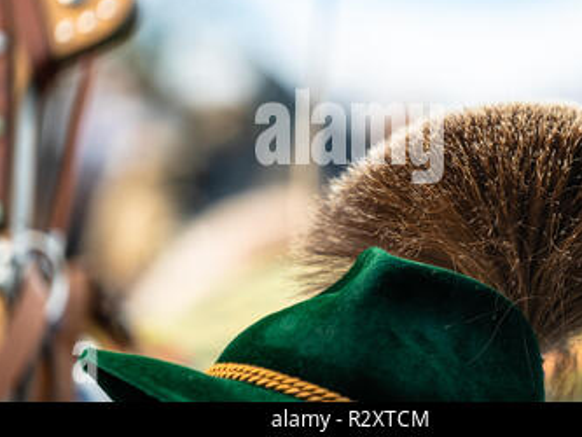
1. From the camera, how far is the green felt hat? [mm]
715 millimeters
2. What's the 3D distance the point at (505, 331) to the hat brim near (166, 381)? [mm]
188 millimeters
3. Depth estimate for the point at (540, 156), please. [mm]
789 millimeters
